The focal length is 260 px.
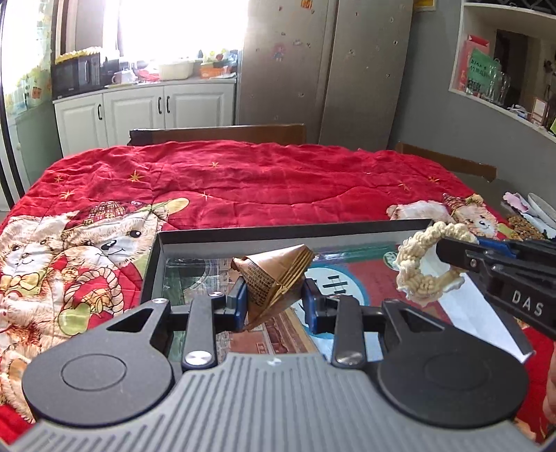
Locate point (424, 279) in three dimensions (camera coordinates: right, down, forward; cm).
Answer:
(10.9, 4.2, 16.3)

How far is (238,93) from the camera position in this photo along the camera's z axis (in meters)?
1.19

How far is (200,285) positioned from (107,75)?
6.120ft

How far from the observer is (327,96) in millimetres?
1232

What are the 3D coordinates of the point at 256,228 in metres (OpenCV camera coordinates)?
(-0.017, 0.007, 0.241)

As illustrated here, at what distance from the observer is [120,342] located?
60 mm

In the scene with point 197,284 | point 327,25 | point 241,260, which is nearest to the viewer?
point 241,260

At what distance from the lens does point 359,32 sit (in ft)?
3.38

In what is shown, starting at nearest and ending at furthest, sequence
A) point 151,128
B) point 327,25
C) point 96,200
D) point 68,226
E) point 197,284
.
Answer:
1. point 197,284
2. point 68,226
3. point 96,200
4. point 327,25
5. point 151,128

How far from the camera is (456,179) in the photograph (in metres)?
0.51

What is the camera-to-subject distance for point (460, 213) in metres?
0.38

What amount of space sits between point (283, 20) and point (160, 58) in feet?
3.39

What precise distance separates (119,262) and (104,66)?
176.5 centimetres

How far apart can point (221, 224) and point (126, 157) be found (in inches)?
9.96

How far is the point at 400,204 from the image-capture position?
385 millimetres

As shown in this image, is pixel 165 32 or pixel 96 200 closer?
pixel 96 200

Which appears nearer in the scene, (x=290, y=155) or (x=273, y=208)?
(x=273, y=208)

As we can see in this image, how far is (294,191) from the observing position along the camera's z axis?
14.77 inches

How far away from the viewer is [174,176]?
1.237 ft

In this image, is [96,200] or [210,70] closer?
[96,200]

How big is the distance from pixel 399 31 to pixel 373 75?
0.34m

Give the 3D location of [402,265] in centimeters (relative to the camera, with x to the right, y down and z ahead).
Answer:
(9.4, 3.2, 17.3)

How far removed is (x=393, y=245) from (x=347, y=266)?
0.08 m
